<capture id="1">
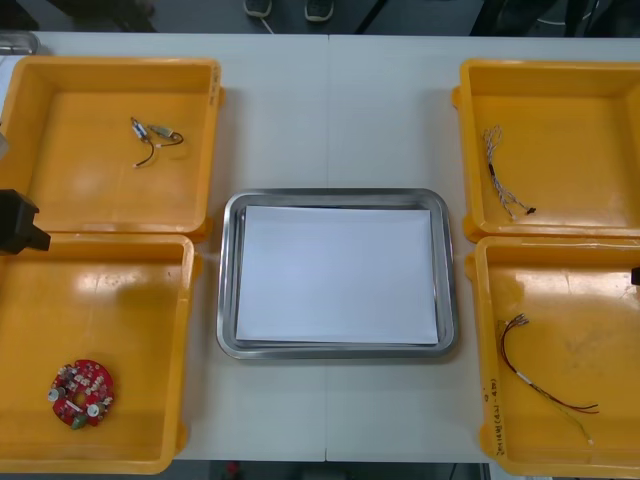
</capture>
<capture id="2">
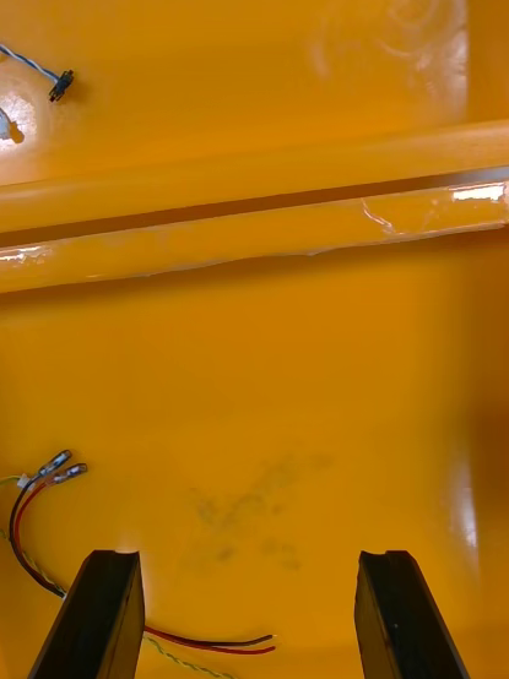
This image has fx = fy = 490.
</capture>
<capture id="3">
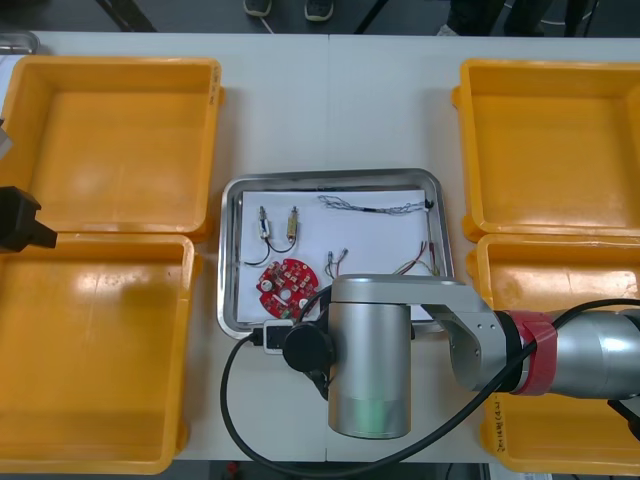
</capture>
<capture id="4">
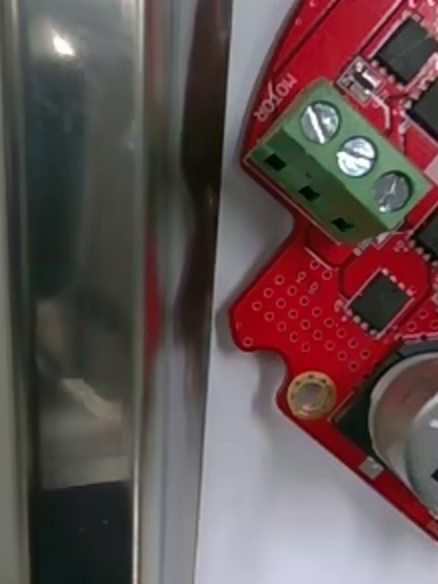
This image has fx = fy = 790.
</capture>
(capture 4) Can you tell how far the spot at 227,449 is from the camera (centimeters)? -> 10.5
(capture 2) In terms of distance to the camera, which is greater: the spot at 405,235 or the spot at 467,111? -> spot at 467,111
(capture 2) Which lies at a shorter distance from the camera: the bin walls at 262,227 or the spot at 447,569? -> bin walls at 262,227
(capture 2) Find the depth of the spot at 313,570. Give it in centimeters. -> 26.7
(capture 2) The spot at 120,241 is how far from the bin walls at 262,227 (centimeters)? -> 4.8
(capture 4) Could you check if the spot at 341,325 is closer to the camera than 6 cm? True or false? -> False
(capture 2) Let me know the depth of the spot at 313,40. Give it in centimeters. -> 20.5
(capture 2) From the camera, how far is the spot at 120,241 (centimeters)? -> 16.1
